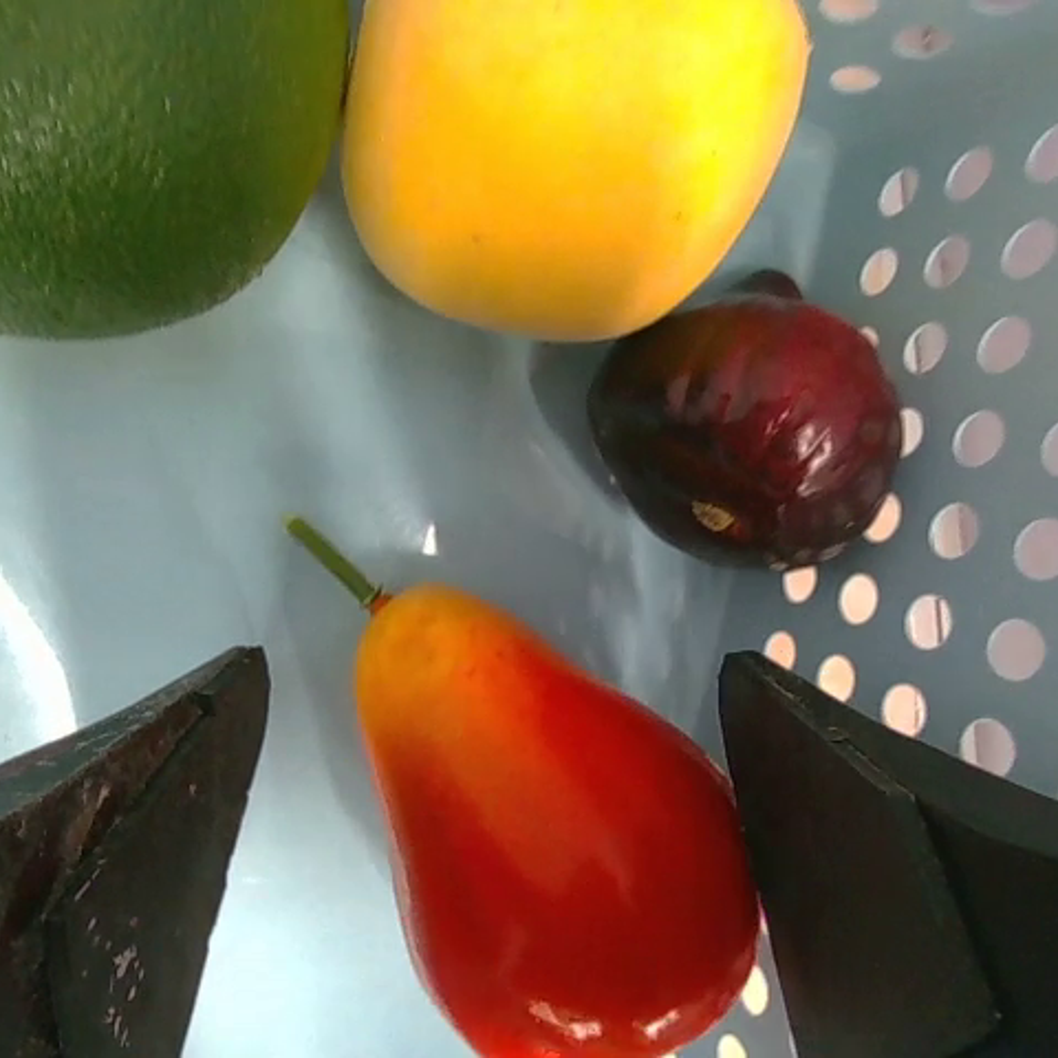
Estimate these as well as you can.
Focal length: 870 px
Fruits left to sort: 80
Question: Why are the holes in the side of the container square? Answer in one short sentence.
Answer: The holes aren't square; they are round.

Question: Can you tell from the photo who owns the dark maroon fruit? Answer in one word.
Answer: No

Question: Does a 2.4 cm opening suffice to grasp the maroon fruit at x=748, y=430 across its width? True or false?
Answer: False

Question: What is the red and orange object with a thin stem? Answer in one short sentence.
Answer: It looks like a pear, possibly an artificial one.

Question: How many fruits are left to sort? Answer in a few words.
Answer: 80 fruits left

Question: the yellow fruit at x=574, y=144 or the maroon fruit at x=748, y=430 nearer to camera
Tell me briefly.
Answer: the yellow fruit

